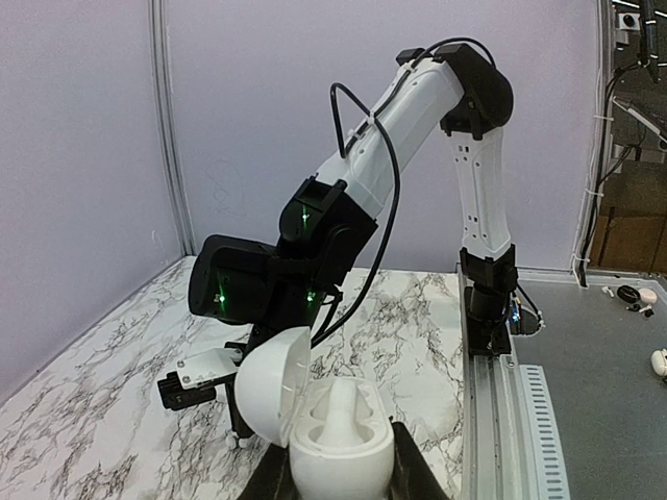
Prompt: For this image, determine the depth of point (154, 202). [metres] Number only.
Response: 0.824

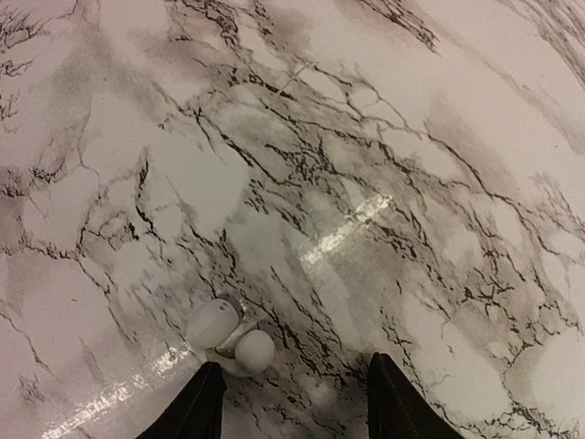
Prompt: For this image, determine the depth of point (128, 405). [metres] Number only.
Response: 0.092

